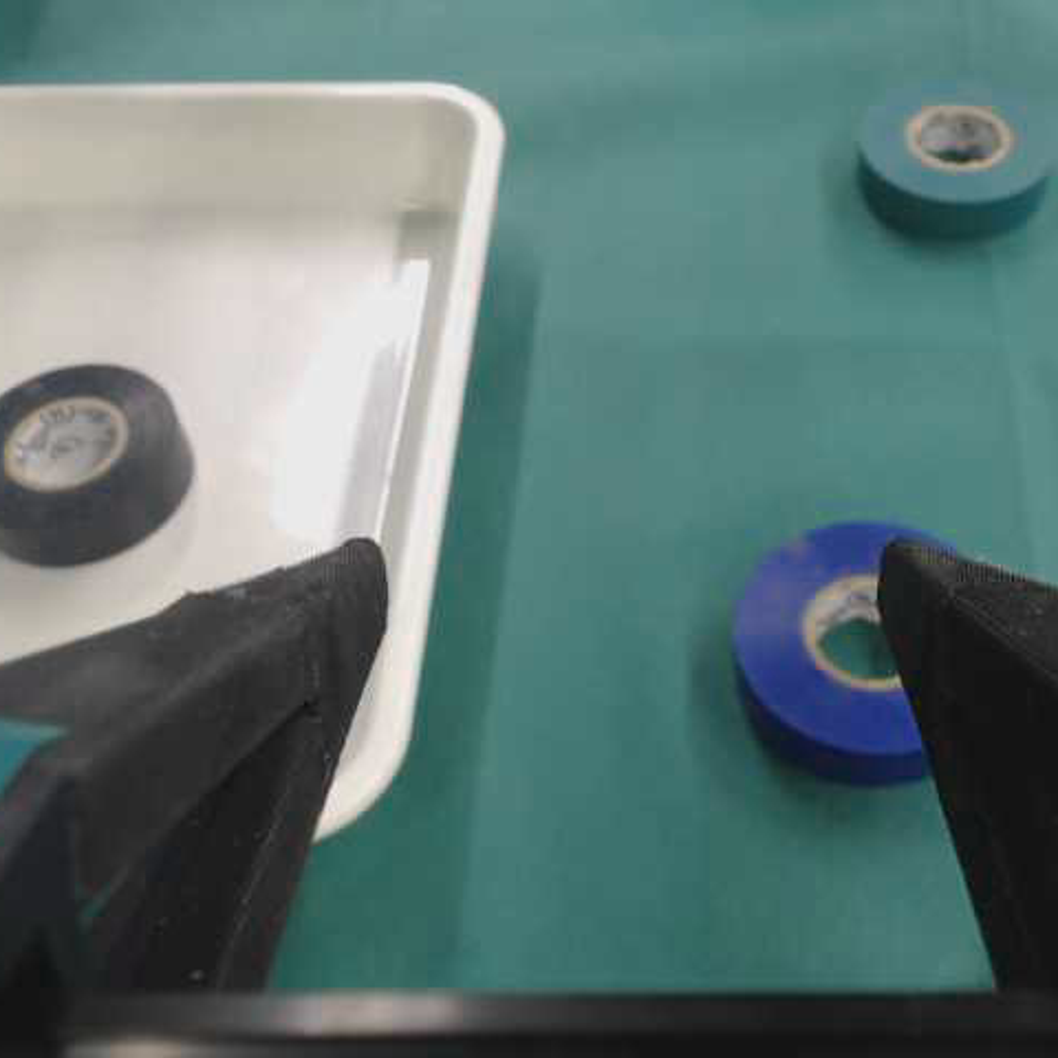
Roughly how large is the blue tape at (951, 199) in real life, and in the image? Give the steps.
Physical span ≈ 6.7 cm
Edges: (862, 159), (1050, 159)
Span in the image = 1050 - 862 = 188 px
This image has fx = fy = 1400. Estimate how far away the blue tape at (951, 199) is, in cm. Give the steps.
Distance from the camera = focal length × physical span / span in the image = 1400 × 6.7 / 188 = 49.9 cm
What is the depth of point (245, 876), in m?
0.130
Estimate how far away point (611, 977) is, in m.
0.351
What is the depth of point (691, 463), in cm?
44.9
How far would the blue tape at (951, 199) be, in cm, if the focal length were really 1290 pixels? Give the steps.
Distance from the camera = focal length × physical span / span in the image = 1290 × 6.7 / 188 = 46.0 cm
